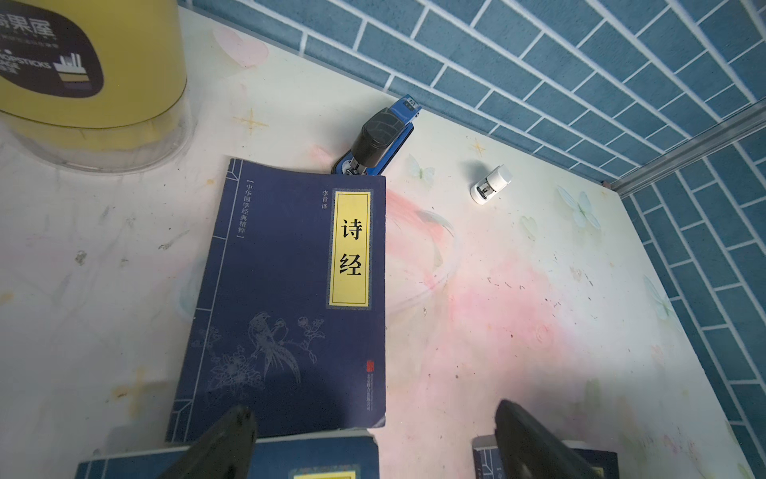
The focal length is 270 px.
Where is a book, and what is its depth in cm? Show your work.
Location: (285, 350)
Endpoints: (197, 300), (384, 301)
Size in the image = sqrt((384 - 197)**2 + (301 - 300)**2) = 187 px
True size ~ 12.6 cm
Distance from the camera = focal length * true size / size in the image = 270 * 12.6 / 187 = 18.2 cm
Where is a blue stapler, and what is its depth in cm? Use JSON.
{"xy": [384, 133], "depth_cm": 23.4}
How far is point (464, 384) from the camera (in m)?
0.245
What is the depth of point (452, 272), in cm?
28.8
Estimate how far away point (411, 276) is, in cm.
26.3
